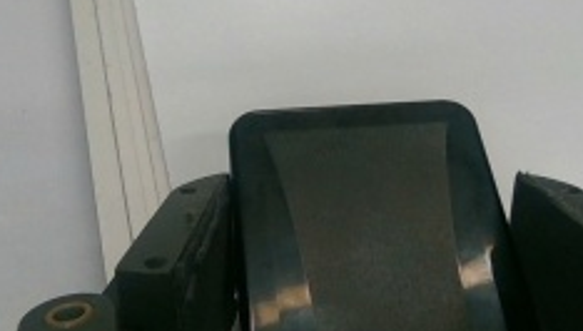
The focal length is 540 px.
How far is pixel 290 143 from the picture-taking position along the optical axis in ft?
0.300

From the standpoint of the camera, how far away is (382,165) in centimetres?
9.0

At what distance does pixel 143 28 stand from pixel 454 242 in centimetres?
11.7

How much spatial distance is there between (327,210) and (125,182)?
64 millimetres

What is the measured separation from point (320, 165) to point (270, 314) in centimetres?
2.6

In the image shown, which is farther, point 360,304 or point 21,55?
point 21,55

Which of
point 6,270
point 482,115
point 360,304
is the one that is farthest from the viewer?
point 482,115

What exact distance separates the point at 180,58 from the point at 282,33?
3.1 centimetres

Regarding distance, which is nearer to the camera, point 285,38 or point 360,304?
point 360,304

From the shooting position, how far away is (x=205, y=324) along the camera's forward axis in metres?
0.076

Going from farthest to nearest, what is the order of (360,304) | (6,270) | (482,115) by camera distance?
(482,115) > (6,270) > (360,304)

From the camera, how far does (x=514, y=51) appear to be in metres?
0.163

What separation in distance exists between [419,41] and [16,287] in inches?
5.02

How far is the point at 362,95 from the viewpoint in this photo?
0.152 m

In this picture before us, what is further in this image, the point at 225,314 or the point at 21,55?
the point at 21,55

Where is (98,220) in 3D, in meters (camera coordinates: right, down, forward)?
(-0.048, 0.014, 0.136)

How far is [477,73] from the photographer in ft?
0.517

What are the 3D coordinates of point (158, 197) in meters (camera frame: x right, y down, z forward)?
(-0.031, 0.008, 0.130)

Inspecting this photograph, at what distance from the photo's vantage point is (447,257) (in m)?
0.082

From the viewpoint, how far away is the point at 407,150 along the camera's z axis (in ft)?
0.299

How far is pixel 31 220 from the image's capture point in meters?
0.136

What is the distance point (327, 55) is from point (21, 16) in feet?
0.307

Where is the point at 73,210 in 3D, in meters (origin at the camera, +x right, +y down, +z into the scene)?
(-0.054, 0.011, 0.137)
